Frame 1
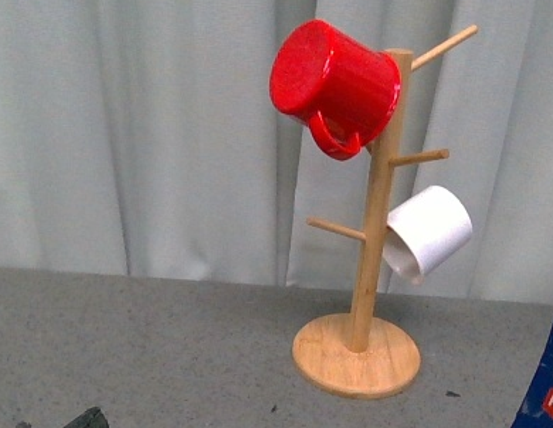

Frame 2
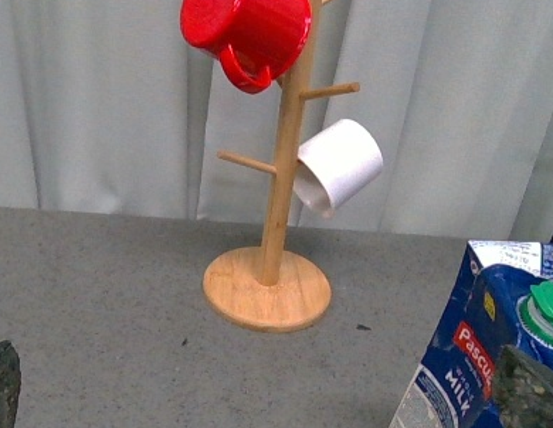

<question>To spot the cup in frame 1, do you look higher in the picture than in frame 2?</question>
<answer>No.</answer>
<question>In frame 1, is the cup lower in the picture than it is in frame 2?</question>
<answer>Yes.</answer>
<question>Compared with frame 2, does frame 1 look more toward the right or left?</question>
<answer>Left.</answer>
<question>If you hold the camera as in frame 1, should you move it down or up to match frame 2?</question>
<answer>Down.</answer>
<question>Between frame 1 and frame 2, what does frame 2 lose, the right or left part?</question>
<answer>Left.</answer>
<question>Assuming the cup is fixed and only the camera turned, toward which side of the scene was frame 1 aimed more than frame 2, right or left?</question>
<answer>Left.</answer>
